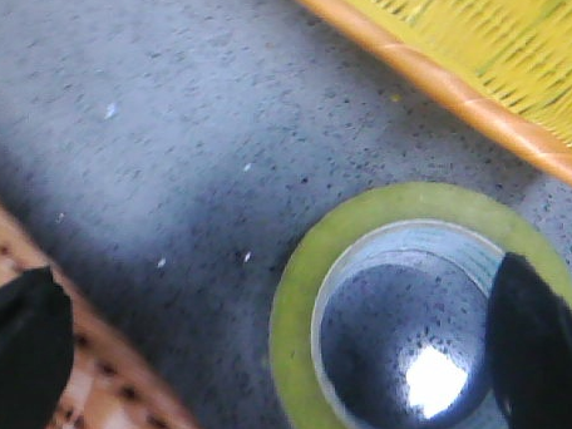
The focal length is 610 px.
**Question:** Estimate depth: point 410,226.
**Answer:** 226 mm

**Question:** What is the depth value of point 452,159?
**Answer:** 279 mm

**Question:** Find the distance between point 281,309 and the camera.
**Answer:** 220 mm

